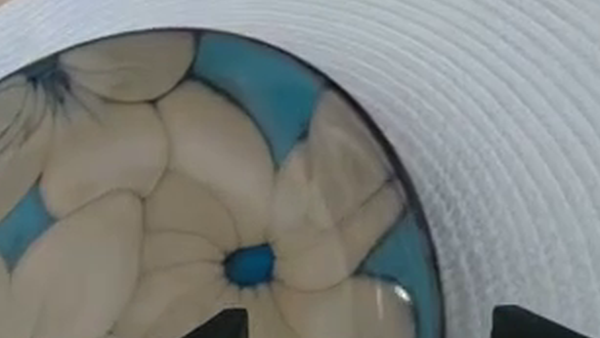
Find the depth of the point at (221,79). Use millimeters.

206

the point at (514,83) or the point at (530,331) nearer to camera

point at (530,331)

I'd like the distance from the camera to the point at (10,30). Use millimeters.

291

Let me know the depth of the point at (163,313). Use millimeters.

181

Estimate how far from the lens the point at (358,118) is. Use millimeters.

172

